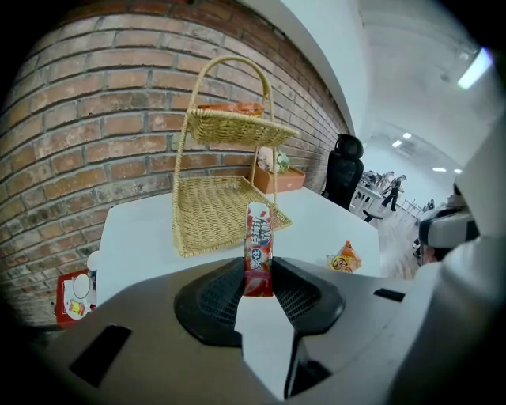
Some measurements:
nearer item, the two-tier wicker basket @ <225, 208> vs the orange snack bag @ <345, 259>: orange snack bag
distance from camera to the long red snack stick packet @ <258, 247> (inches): 4.1
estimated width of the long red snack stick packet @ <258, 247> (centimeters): 2.5
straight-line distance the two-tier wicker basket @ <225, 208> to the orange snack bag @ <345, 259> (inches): 11.6
